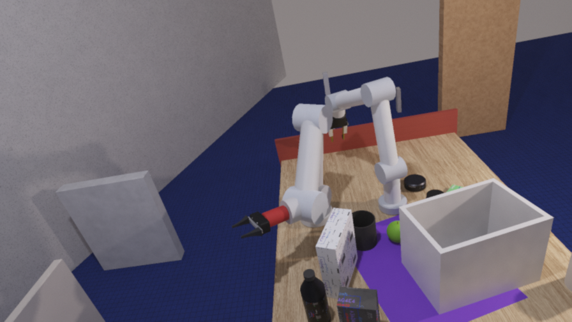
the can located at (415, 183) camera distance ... 1387 mm
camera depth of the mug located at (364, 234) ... 1137 mm
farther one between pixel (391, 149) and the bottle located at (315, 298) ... pixel (391, 149)
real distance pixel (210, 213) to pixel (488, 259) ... 2244 mm
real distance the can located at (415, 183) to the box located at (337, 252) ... 603 mm
